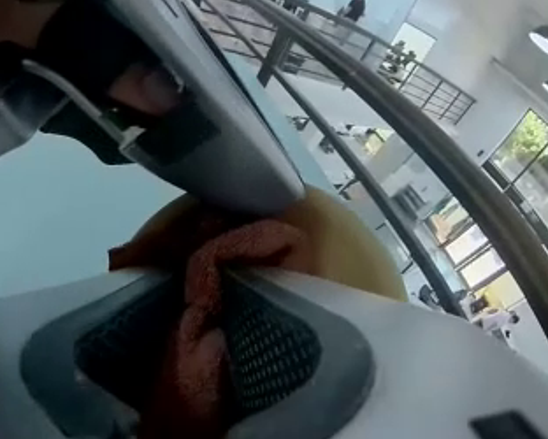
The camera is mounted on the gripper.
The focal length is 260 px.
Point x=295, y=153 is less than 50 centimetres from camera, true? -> No.
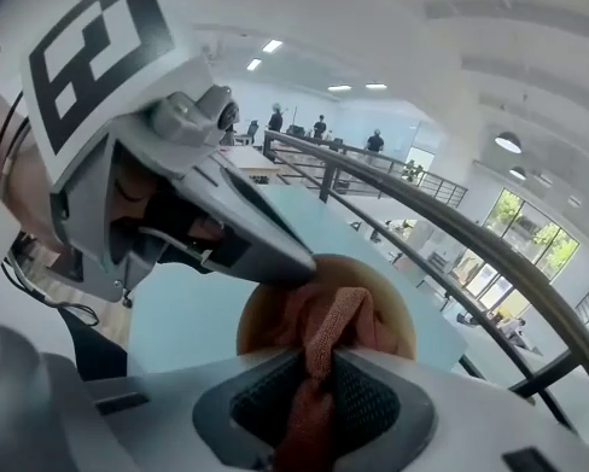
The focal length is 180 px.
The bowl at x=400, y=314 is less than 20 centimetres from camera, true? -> Yes.
